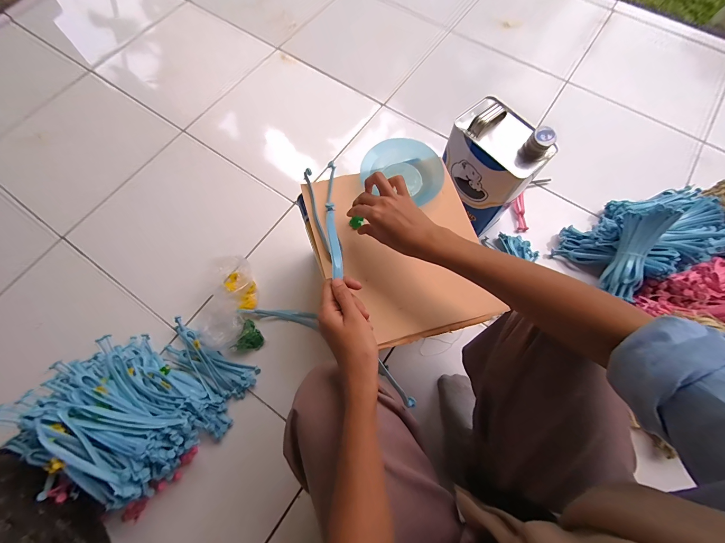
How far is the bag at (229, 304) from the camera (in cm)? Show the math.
Endpoints: (244, 258), (213, 348)
Physical size: about 20.5 cm
Apparent size = sqrt((244 - 213)^2 + (348 - 258)^2) = 95 px
Focal length: about 300 px
Distance from the camera = focal length * physical size / apparent size = 300 * 20.5 / 95 = 64.7 cm
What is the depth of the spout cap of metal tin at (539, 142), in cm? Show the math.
Endpoints: (552, 128), (523, 162)
Physical size: about 7.6 cm
Apparent size = sqrt((552 - 523)^2 + (162 - 128)^2) = 45 px
Distance from the camera = focal length * physical size / apparent size = 300 * 7.6 / 45 = 50.7 cm
